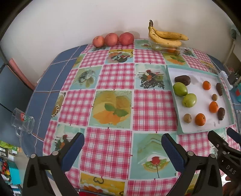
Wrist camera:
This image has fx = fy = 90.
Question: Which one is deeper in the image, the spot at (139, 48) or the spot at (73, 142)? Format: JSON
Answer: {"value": "spot at (139, 48)"}

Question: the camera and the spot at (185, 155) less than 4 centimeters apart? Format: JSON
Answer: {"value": false}

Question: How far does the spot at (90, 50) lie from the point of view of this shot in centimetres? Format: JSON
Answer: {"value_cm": 42.6}

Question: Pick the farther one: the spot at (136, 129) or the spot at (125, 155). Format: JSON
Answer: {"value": "spot at (136, 129)"}

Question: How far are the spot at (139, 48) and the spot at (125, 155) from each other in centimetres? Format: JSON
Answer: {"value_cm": 44.8}

